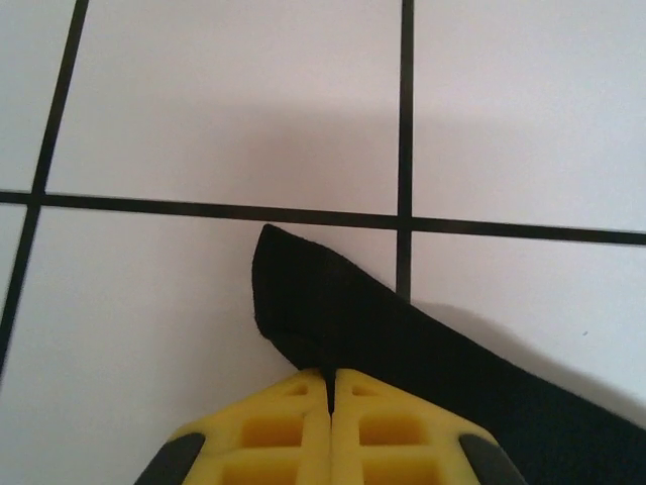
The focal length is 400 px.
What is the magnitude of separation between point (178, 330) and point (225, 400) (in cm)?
2.1

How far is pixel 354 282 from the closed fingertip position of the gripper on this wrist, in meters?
0.027

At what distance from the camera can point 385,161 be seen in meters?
0.109

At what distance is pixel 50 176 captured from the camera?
0.107 metres

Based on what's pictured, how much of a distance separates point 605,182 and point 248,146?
98 mm

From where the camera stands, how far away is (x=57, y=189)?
0.106 meters

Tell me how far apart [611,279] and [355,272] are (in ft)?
0.218

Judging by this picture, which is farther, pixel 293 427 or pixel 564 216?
pixel 564 216

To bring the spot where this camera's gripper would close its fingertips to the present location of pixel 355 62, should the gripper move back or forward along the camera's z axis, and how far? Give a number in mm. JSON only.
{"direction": "forward", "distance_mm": 21}

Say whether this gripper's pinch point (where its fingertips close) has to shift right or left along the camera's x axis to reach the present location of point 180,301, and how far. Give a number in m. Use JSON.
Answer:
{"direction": "left", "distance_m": 0.037}

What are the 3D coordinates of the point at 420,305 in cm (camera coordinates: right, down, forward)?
(2.5, 1.5, 10.1)

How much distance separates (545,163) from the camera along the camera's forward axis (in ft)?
0.358

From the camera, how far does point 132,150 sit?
10.9cm

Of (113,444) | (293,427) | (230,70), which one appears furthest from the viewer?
(230,70)

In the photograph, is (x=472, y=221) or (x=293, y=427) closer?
(x=293, y=427)

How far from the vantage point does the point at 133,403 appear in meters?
0.095

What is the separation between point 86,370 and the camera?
96mm

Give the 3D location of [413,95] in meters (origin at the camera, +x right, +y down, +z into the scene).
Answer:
(0.026, -0.042, 0.113)

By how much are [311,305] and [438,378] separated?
1.40 inches

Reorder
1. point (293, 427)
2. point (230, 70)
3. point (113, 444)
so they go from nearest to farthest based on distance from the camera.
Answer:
point (293, 427) → point (113, 444) → point (230, 70)

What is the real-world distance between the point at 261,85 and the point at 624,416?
12.6 centimetres

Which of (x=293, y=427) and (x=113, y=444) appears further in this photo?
(x=113, y=444)

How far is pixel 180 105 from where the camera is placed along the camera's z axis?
0.366 feet

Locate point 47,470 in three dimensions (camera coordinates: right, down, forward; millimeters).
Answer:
(-63, 52, 92)

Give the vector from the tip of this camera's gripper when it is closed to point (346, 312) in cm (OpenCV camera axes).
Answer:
(0.5, -1.7, 0.6)

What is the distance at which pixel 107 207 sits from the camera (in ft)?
0.345

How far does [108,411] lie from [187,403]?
0.062 feet
